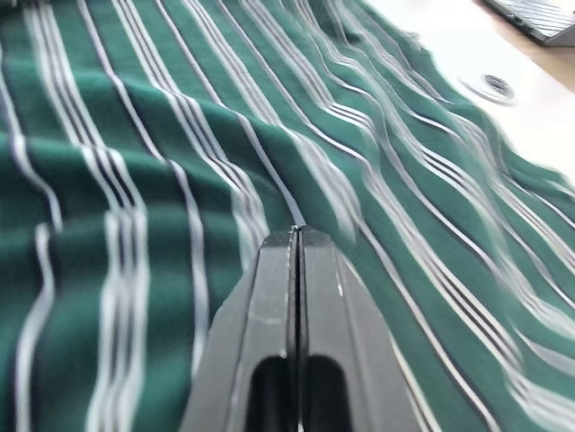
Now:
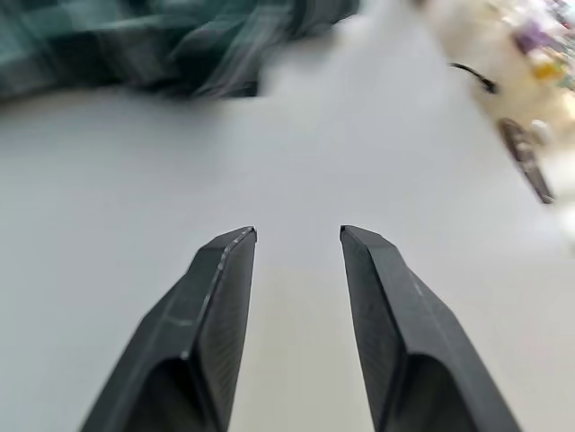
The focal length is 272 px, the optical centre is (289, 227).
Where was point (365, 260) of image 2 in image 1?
on the gripper
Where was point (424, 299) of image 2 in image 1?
on the gripper
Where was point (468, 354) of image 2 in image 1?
on the gripper
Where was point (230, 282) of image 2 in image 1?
on the gripper
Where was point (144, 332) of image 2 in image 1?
on the gripper
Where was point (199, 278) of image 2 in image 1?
on the gripper
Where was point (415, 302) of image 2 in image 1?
on the gripper
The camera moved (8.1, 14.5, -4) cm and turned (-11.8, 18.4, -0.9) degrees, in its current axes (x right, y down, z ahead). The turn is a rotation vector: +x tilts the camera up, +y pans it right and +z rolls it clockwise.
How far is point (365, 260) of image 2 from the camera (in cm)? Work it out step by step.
In image 1: it moves with the camera, so can't triangulate
Depth: about 7.0 cm
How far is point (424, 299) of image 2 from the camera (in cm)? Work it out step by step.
In image 1: it moves with the camera, so can't triangulate
Depth: about 5.9 cm
